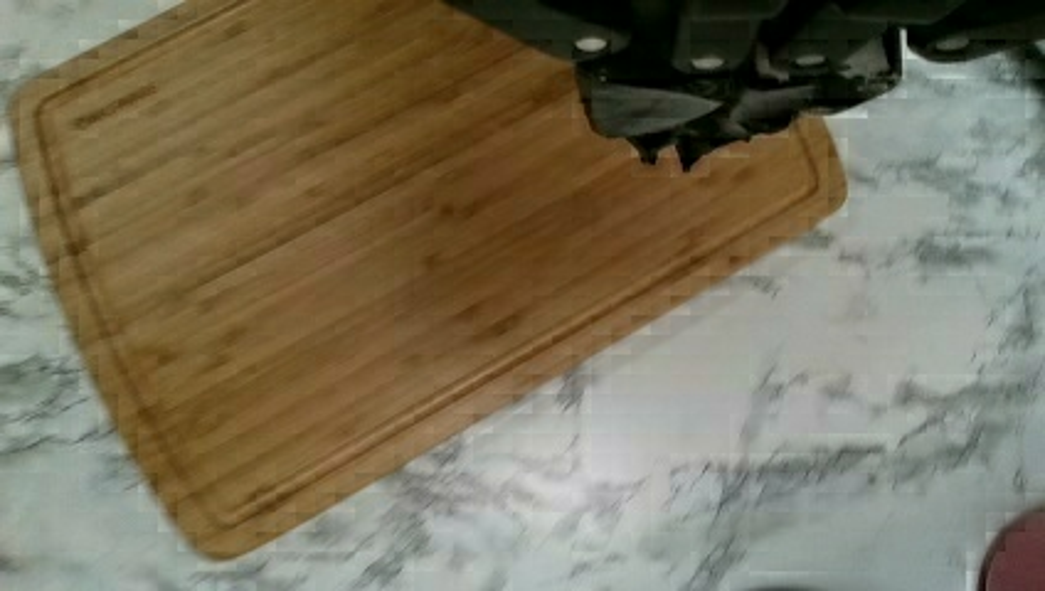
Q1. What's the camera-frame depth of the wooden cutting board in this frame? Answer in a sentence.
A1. It's 41.6 cm away.

